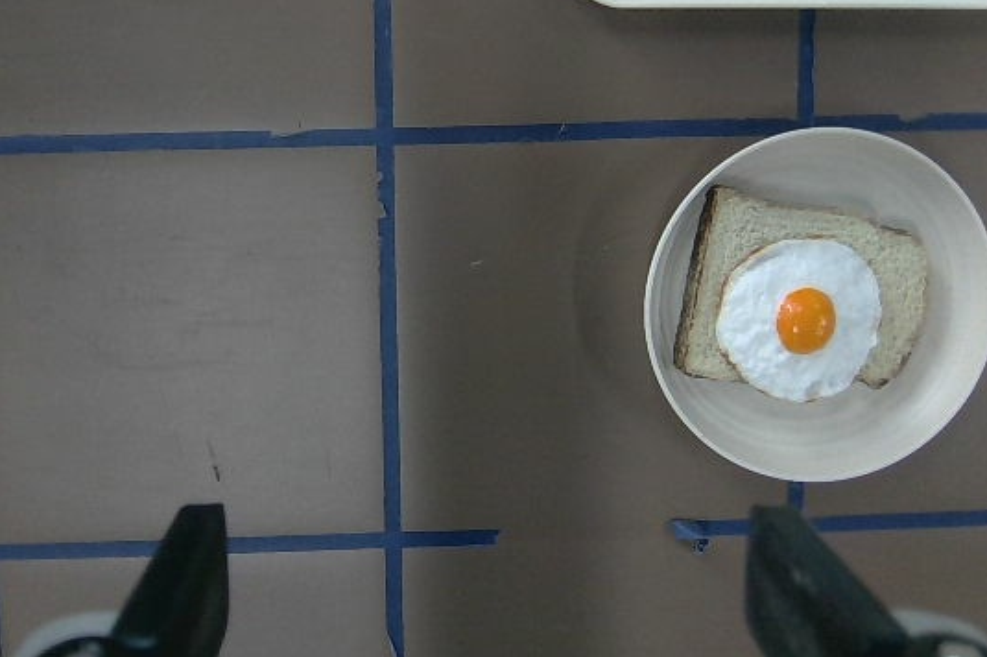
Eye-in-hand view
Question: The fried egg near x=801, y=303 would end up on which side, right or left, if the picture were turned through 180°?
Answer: left

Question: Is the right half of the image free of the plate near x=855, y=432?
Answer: no

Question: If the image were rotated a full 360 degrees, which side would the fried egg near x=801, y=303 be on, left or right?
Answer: right

